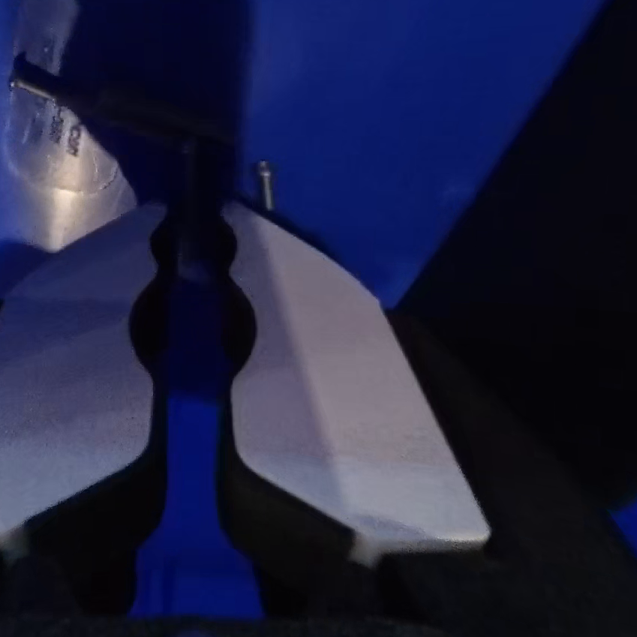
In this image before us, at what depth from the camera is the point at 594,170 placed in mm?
117

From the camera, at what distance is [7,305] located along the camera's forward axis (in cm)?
8.6

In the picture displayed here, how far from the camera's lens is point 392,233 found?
0.15 meters

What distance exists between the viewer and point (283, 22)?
113 millimetres

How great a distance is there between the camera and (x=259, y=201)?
0.14 m

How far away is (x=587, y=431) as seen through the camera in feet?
0.36

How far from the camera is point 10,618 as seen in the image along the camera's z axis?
5.2 cm

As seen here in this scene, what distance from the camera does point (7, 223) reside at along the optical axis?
133 millimetres
